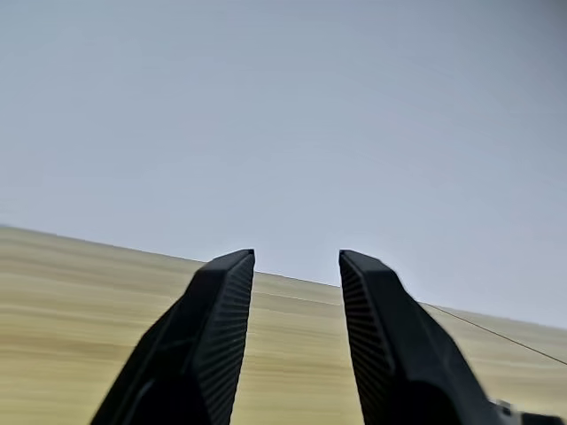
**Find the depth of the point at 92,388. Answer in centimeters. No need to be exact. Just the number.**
25

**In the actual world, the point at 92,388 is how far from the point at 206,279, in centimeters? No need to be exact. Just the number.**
27

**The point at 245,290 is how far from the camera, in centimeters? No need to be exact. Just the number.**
9

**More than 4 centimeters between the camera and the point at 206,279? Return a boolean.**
true

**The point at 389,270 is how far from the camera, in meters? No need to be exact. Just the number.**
0.07

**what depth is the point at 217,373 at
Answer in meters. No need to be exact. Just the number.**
0.06

